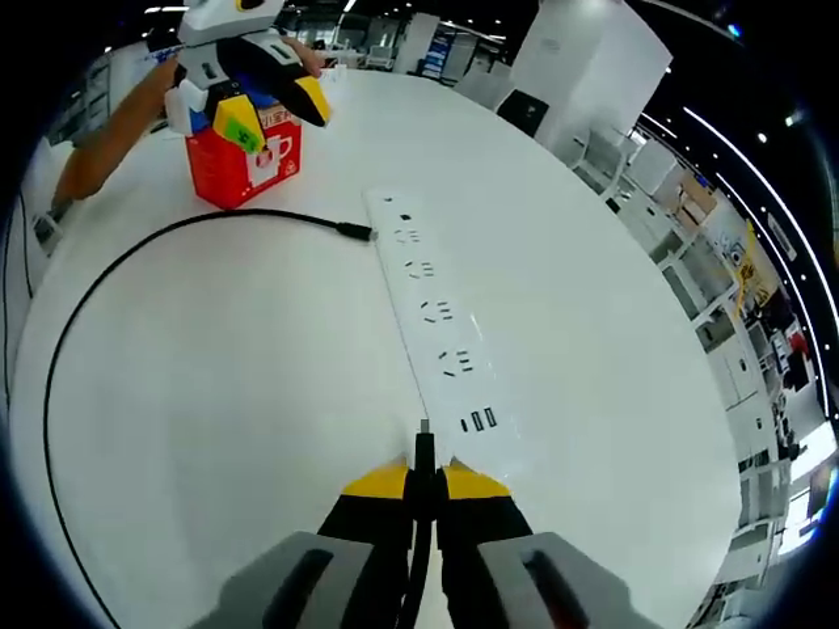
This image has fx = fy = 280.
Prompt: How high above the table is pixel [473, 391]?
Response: About 0.0 centimetres

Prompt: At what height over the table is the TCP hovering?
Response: About 2.6 centimetres

